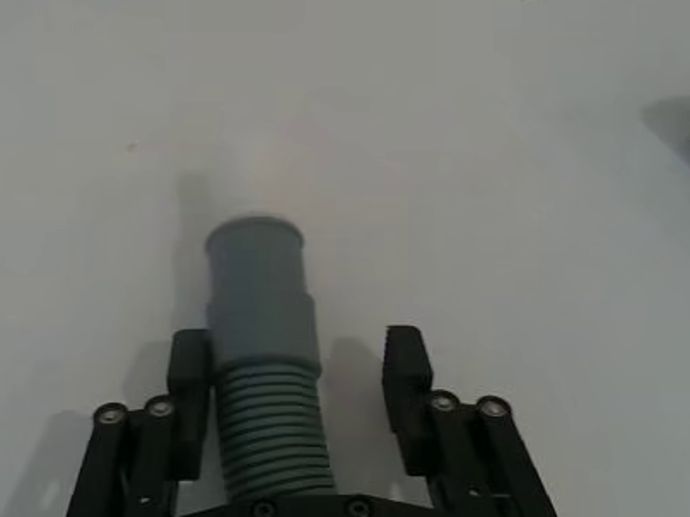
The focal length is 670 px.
Query: Does the gap between the lens and the spot at (513, 441) exceed 0.1 meters? Return JSON.
Result: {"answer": true}
Query: the depth at the spot at (12, 273)? Answer in meters. Return JSON.
Result: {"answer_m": 0.176}
Query: If you stretched a string from the spot at (12, 273) straight to the spot at (234, 12), how long would it be? Answer in meters. Return JSON.
Result: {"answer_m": 0.119}
Query: What distance is there between the spot at (226, 355) and the spot at (615, 364)? Answer in meters. Return JSON.
Result: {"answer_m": 0.102}
Query: Range to the spot at (615, 364)? Answer in meters. Return JSON.
Result: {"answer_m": 0.182}
Query: How far does the camera sit from the spot at (226, 355)? Answer in meters. Return JSON.
Result: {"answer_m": 0.148}
Query: What distance is the spot at (234, 12) from the camera at? Answer in meters. Return JSON.
Result: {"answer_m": 0.233}
Query: Judging from the image, how far is the spot at (661, 504) from the spot at (513, 441)? Answer in meters. Return JSON.
Result: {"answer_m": 0.053}
